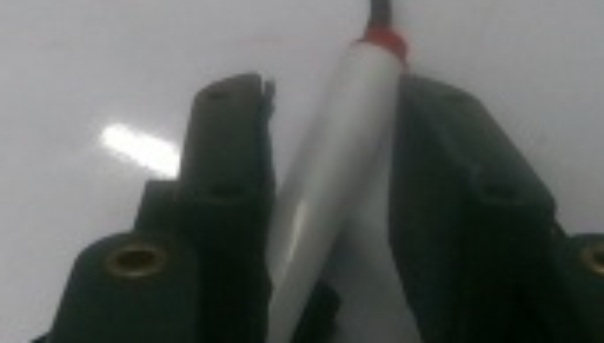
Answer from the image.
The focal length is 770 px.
The spot at pixel (400, 47) lies at roughly 13.5 centimetres from the camera.
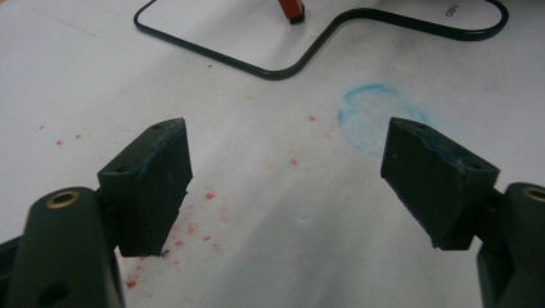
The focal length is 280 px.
The spot at pixel (433, 200) lies at roughly 8.0 centimetres from the camera.
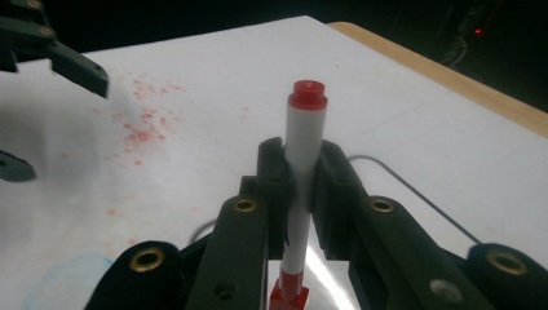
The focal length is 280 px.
The spot at pixel (359, 233) lies at roughly 7.0 centimetres from the camera.
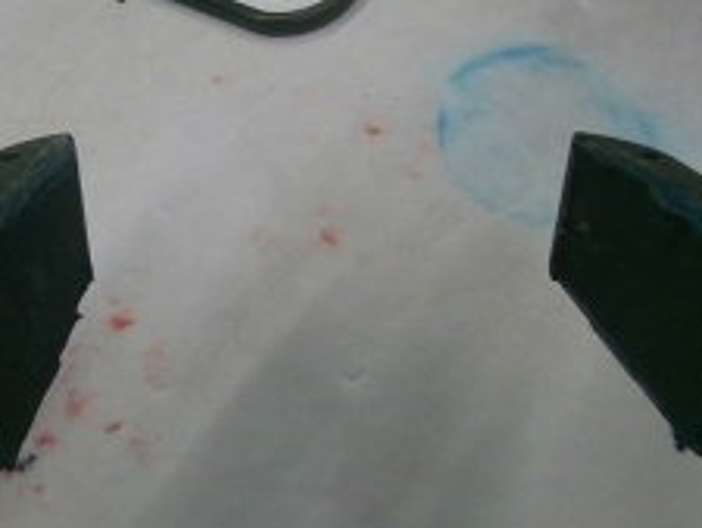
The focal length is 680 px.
The spot at pixel (307, 145) lies at roughly 15.0 centimetres from the camera.
